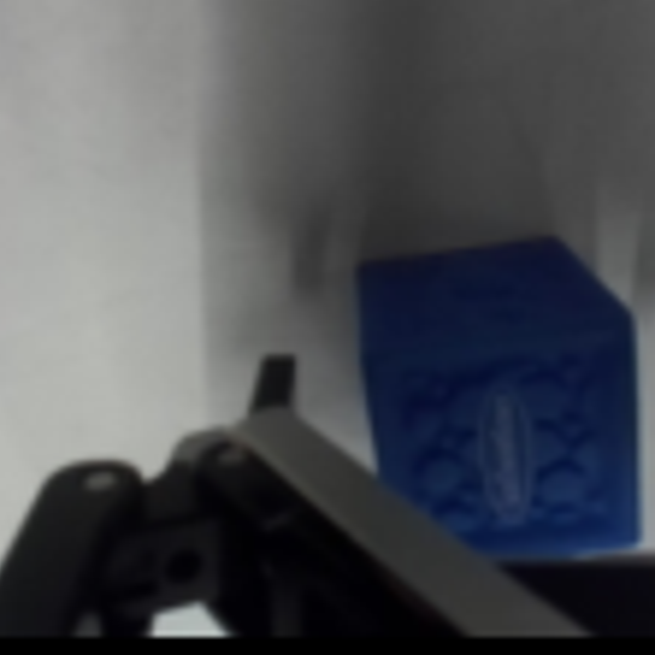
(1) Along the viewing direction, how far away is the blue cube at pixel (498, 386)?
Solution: Roughly 13.8 centimetres.
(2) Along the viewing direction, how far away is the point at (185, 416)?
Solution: Roughly 20.1 centimetres.
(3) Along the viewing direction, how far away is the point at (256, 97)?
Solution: Roughly 16.8 centimetres.
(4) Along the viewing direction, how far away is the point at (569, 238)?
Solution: Roughly 17.7 centimetres.
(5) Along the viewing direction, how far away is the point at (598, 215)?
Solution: Roughly 17.5 centimetres.
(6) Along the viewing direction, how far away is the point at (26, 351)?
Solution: Roughly 19.5 centimetres.
